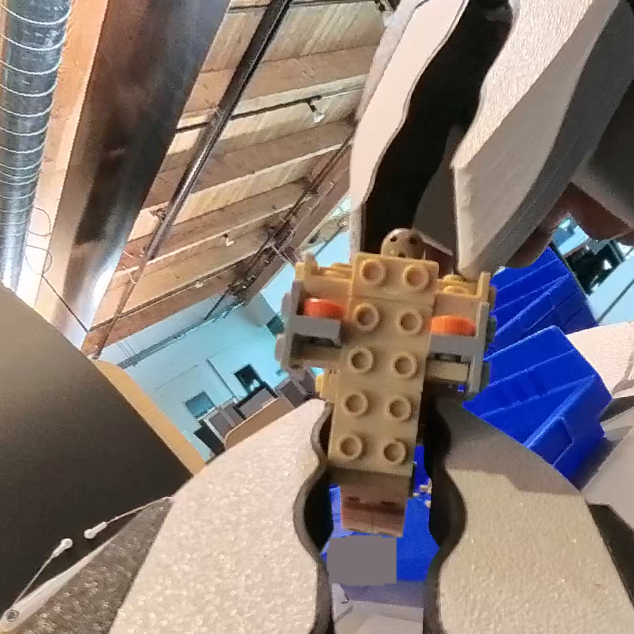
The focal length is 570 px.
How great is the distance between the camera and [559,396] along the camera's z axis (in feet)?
1.540

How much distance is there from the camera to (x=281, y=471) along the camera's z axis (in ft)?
0.320

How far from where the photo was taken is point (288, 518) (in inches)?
3.38

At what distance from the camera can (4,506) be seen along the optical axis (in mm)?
640

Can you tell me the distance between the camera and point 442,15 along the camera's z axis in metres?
0.170

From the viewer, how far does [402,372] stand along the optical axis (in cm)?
10.2

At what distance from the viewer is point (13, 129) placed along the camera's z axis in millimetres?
2991
